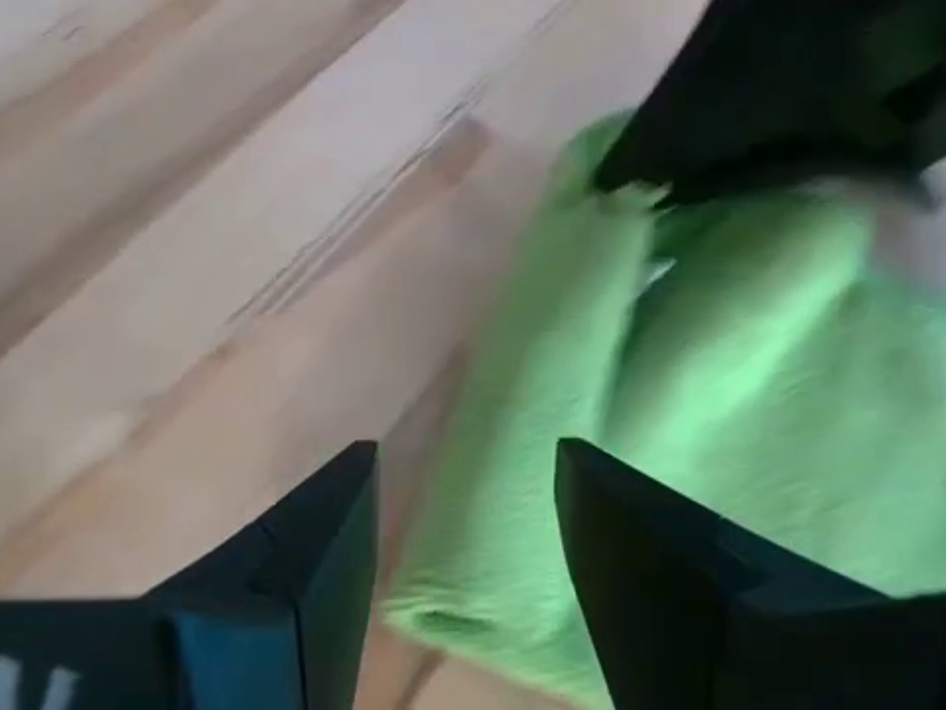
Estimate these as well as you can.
Operator: Give me the side offset to the lime green microfiber cloth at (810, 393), measured from the fingertips.
a) right: 9.7 centimeters b) left: 9.7 centimeters
Robot: a) right: 9.7 centimeters
Operator: Give the along-axis distance from the fingertip plane to the lime green microfiber cloth.
a) 3.5 centimeters b) 6.0 centimeters c) 10.4 centimeters
Robot: b) 6.0 centimeters
